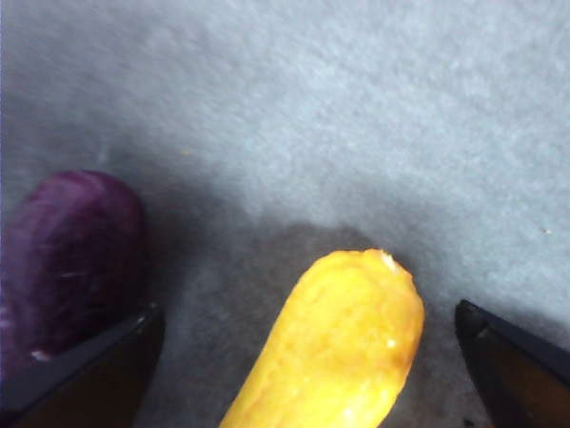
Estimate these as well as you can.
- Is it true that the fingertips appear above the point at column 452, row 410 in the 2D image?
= yes
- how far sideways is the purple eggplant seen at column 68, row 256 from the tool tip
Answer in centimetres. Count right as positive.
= -7.2
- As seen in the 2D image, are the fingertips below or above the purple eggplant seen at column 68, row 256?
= below
